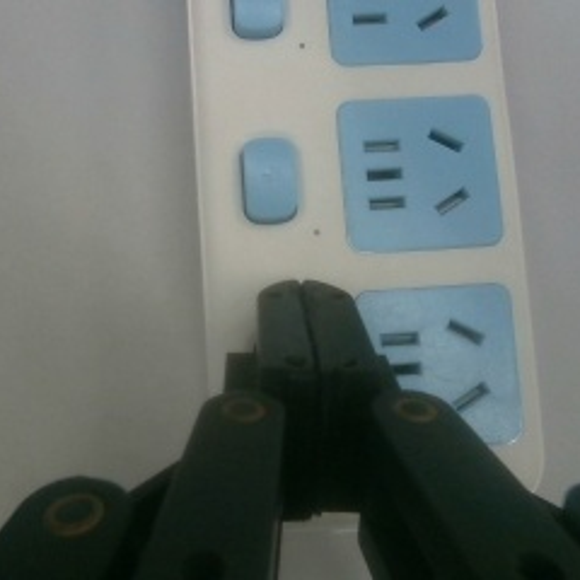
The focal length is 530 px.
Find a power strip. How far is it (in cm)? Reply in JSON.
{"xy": [358, 182], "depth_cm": 11.4}
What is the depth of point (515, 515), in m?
0.05
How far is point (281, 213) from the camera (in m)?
0.11
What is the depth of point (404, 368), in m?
0.11
